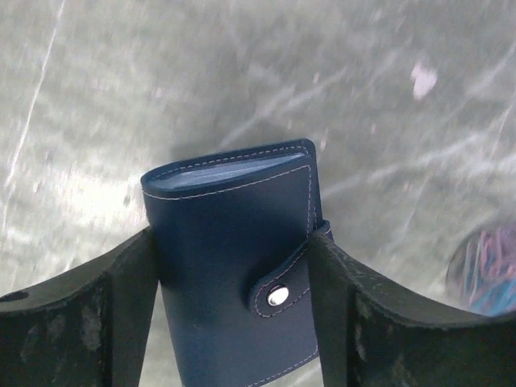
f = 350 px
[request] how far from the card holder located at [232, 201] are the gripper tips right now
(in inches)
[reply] roughly 1.0 inches
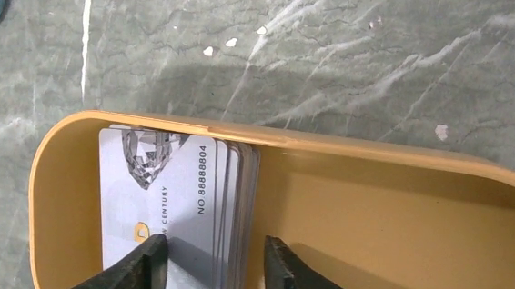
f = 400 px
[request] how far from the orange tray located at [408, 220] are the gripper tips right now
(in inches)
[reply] roughly 2.7 inches
